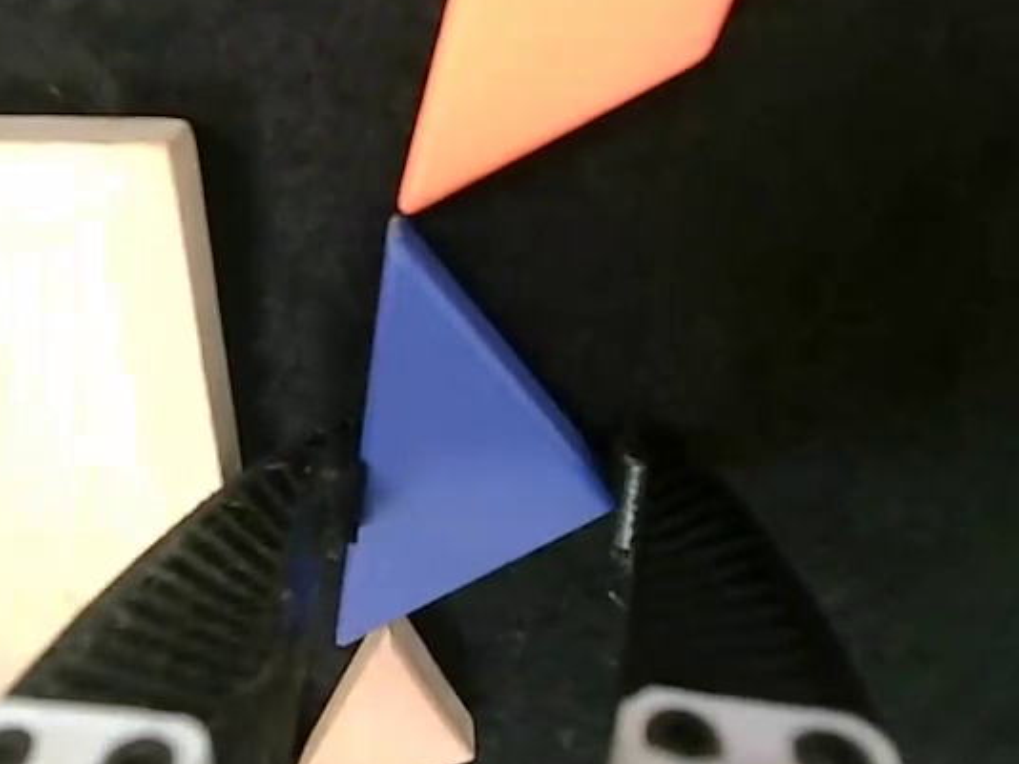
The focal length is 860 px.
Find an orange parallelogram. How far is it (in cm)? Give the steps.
Position in the image: (594, 20)
Edges: (443, 12), (682, 72)
Size in pixels = sqrt((682 - 443)**2 + (72 - 12)**2) = 246 px
Actual size ~ 2.7 cm
Depth = focal length * actual size / size in pixels = 860 * 2.7 / 246 = 9.4 cm
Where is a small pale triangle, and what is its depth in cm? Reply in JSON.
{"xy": [384, 726], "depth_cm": 15.2}
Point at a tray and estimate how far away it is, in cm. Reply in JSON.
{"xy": [203, 306], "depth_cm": 11.4}
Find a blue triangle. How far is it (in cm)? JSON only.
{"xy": [460, 430], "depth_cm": 12.1}
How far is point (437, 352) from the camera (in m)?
0.115
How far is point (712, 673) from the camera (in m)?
0.084
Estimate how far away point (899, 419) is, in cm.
12.7
